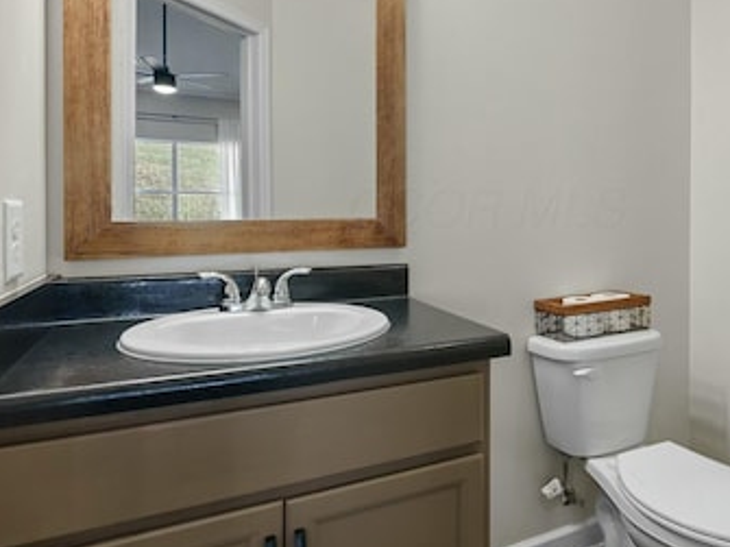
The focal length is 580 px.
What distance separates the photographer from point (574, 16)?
1.73 metres

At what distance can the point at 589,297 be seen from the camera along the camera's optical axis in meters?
1.82

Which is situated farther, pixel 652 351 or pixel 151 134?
pixel 652 351

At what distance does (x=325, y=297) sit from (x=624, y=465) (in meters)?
0.91

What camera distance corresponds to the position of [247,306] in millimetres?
1404

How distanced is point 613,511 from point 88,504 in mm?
1428

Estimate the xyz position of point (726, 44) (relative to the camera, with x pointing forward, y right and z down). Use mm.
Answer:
(1774, 1270, -803)

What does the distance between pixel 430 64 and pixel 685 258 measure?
1.22 m

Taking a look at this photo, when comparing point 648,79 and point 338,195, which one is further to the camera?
point 648,79

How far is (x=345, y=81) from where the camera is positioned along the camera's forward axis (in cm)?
155

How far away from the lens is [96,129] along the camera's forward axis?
1.37 meters

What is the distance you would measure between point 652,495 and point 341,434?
84 cm

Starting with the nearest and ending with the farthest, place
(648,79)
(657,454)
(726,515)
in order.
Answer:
(726,515), (657,454), (648,79)

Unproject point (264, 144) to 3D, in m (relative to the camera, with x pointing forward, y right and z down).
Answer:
(1.52, -0.24, -0.33)

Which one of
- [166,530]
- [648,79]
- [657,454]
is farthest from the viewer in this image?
[648,79]

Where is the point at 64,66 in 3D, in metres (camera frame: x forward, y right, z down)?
(1.34, -0.61, -0.44)

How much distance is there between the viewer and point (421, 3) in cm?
156

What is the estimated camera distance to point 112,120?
138 centimetres

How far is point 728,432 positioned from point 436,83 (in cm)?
158

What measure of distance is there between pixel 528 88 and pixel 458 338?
957mm

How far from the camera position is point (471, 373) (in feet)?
3.76

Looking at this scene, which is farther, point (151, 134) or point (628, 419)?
point (628, 419)

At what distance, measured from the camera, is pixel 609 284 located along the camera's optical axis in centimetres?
189
